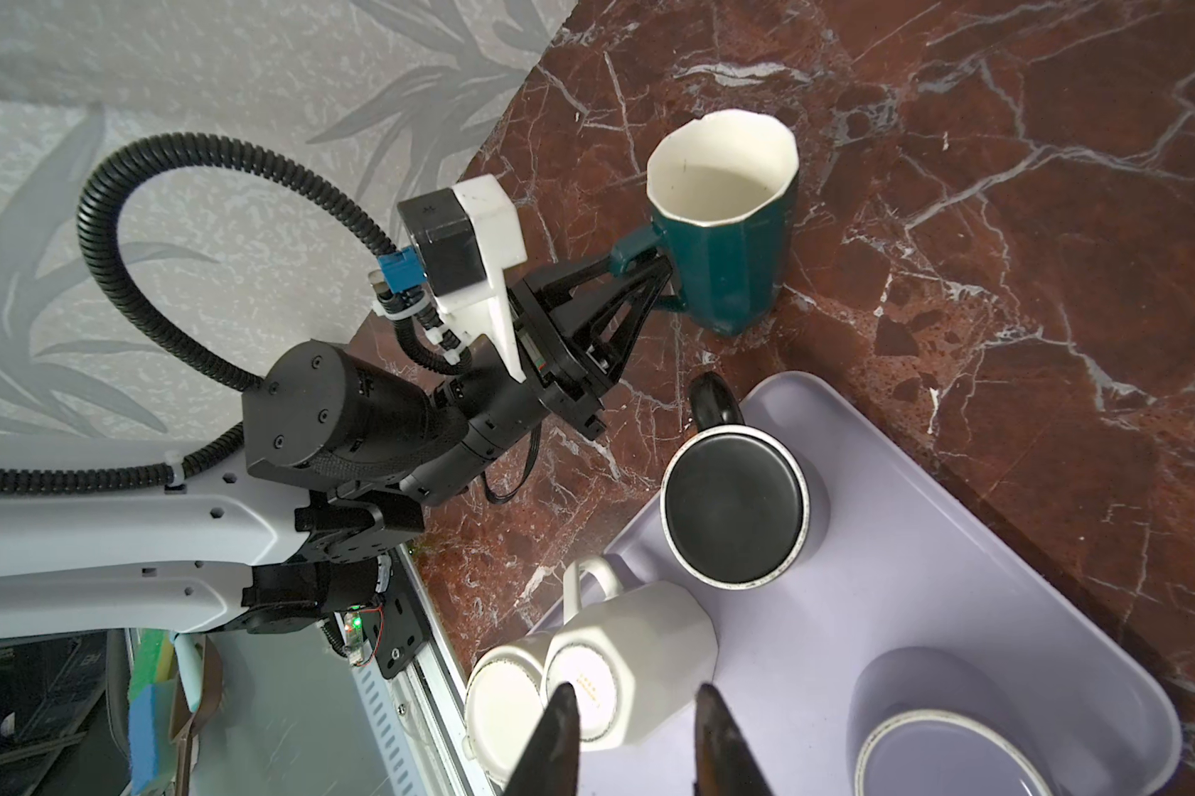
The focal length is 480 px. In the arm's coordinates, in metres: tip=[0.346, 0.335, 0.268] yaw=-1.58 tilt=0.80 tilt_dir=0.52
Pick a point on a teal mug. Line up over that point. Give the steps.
Teal mug: at (726, 244)
Where the gripper would land: (811, 590)
Offset right in the picture ~ -0.018 m
Offset up in the picture ~ 0.176 m
Picture right, in the arm's axes = (cos(yaw), sin(yaw)) = (cos(-1.58), sin(-1.58)) = (-0.009, -1.000)
Picture up, in the arm's axes = (-sin(yaw), cos(yaw)) = (1.000, -0.009)
Move = offset right * picture right + offset up * picture up = -0.018 * (-0.009, -1.000) + 0.176 * (1.000, -0.009) = (0.176, 0.016) m
Goal = tip + move = (0.346, 0.335) + (0.176, 0.016) = (0.522, 0.351) m
Distance to move = sqrt(0.176**2 + 0.016**2) = 0.177 m
Lined up before moving (within 0.02 m)? 0.177 >= 0.02, so no
